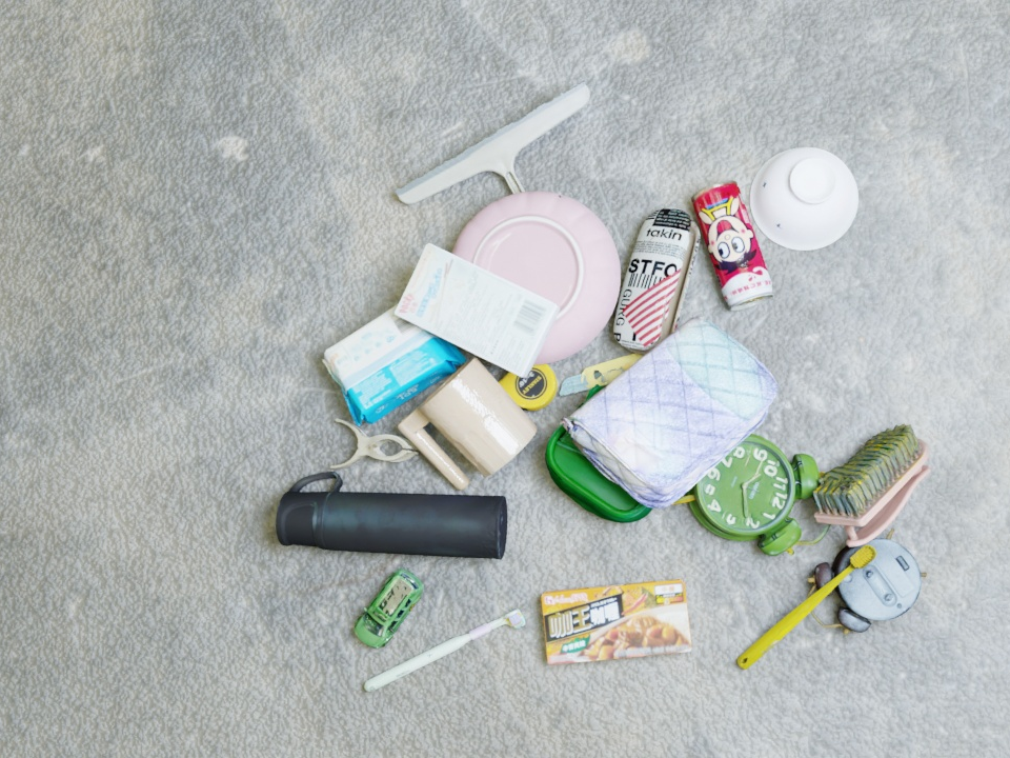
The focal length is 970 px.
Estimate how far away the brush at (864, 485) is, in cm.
98.8
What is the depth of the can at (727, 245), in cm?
105.0
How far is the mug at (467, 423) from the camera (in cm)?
103.8
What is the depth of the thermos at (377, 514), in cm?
104.8
